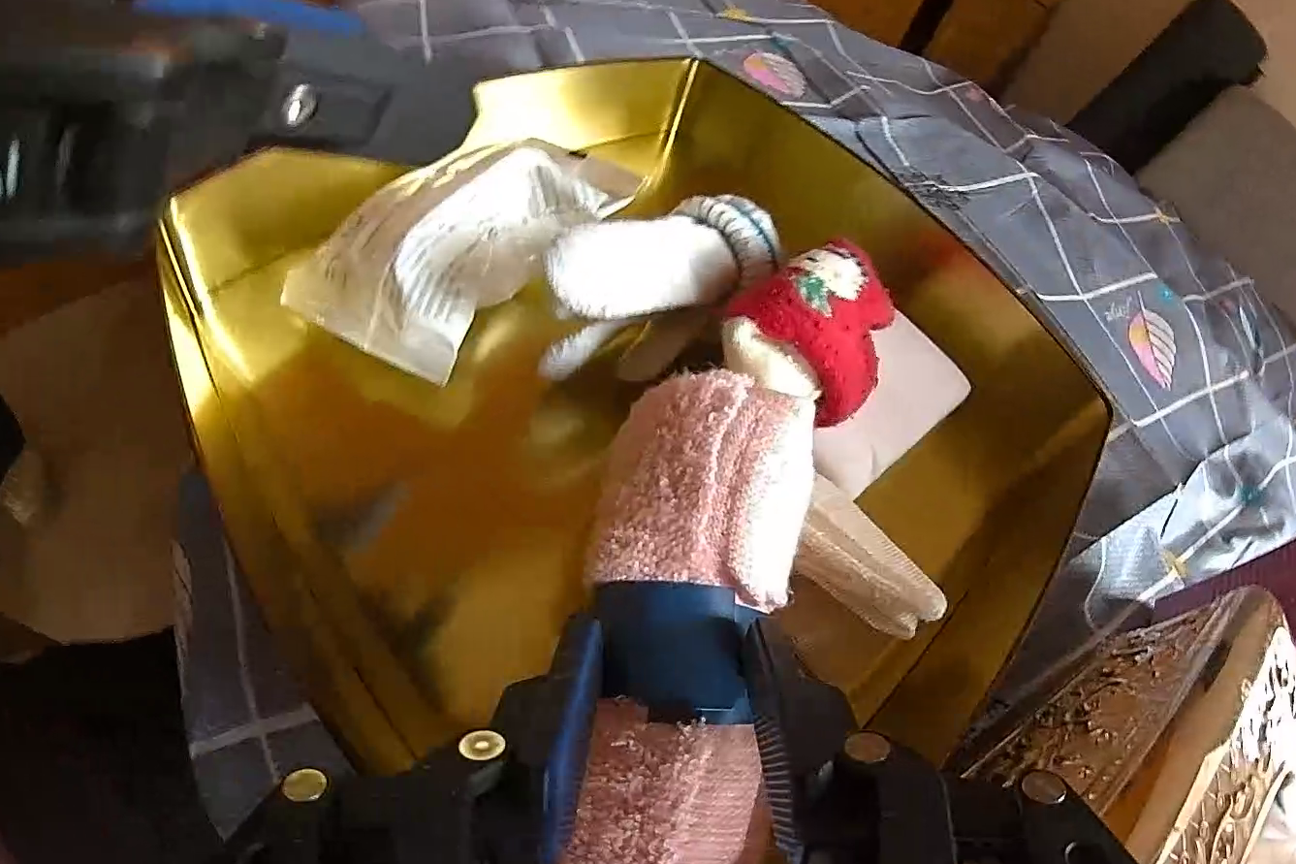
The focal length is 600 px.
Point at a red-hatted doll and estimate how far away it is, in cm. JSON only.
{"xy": [817, 323], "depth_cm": 16.1}
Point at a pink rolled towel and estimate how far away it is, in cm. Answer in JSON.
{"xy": [703, 478], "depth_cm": 13.2}
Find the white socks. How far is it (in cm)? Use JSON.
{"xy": [634, 266], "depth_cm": 16.2}
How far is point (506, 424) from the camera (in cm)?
18.9
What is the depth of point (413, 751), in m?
0.135
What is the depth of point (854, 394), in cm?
17.6
